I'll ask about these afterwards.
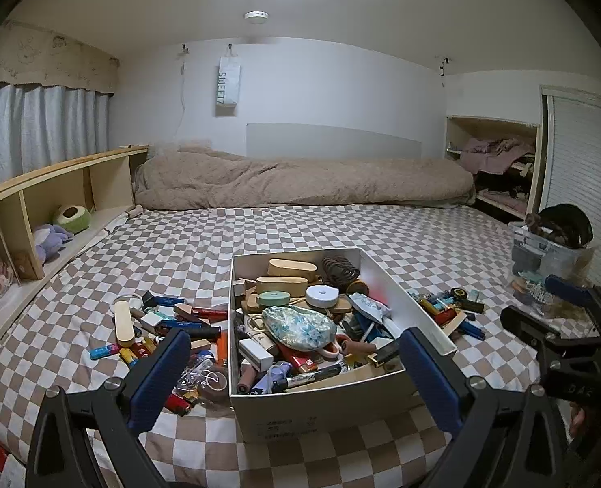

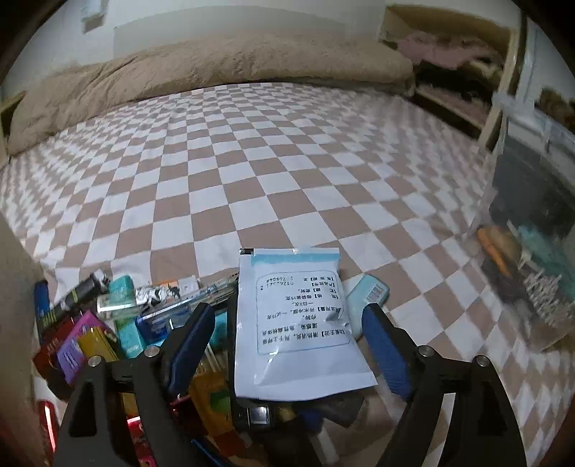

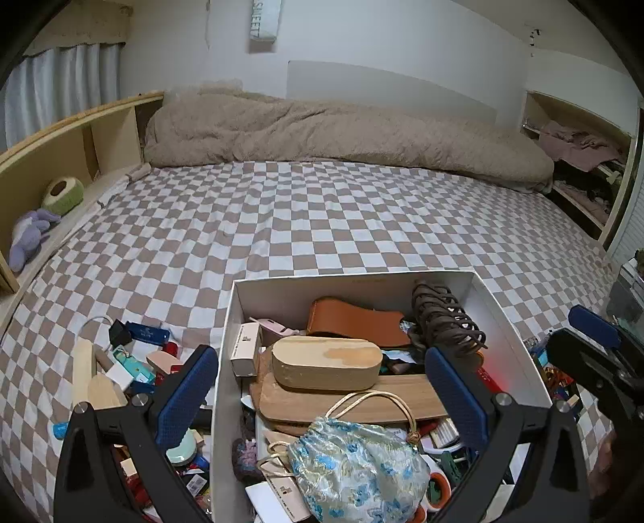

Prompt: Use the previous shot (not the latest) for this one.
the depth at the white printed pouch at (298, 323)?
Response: 106 mm.

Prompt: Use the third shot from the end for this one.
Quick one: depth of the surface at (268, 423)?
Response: 212 mm.

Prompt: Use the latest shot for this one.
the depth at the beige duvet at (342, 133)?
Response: 794 mm.

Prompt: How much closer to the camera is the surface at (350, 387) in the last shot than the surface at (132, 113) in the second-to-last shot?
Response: 243 mm.

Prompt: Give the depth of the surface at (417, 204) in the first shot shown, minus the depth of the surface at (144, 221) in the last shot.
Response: 784 mm.

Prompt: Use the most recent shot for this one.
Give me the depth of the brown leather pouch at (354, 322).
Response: 227 mm.

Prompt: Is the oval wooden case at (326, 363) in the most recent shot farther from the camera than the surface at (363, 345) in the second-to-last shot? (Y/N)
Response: Y.

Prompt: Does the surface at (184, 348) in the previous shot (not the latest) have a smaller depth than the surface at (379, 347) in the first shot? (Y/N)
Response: Y.

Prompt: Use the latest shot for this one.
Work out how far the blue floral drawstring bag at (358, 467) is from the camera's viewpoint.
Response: 121 mm.

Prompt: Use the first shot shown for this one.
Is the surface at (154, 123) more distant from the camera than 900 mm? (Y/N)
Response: Y.

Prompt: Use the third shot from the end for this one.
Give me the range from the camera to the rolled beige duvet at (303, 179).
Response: 1195 mm.

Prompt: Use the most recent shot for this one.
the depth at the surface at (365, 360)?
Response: 181 mm.

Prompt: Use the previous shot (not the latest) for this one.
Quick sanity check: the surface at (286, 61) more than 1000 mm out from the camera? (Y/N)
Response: N.

